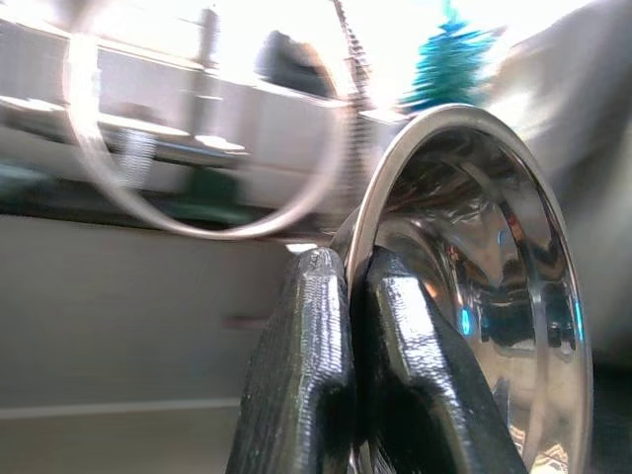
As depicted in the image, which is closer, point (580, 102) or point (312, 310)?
point (312, 310)

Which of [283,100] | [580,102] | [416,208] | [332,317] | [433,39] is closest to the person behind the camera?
[332,317]

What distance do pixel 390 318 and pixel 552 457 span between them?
5.43 inches

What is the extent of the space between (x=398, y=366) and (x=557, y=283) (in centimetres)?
14.3

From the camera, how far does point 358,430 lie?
6.9 centimetres

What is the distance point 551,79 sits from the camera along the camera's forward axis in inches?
12.45

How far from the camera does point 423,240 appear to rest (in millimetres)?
165

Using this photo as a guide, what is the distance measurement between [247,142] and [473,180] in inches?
9.87

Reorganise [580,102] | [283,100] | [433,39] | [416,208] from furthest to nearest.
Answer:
[283,100], [580,102], [433,39], [416,208]

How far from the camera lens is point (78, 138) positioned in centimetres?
29.5

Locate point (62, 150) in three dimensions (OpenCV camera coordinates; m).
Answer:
(-0.206, -0.073, 0.322)

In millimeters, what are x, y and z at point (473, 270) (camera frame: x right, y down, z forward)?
(71, 14, 173)

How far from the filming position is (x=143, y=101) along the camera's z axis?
1.106 ft

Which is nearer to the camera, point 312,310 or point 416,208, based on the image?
point 312,310

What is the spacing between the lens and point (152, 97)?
1.105 feet

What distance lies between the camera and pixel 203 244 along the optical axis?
0.368 m

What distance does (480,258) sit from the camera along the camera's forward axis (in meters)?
0.172

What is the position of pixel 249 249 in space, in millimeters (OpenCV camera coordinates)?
(-64, 10, 385)

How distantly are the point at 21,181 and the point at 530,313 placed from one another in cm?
36.8

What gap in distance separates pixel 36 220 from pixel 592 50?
0.458m

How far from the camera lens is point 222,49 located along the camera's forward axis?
324mm

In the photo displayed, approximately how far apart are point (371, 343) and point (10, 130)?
1.186 ft

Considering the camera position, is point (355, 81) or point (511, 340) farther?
point (355, 81)
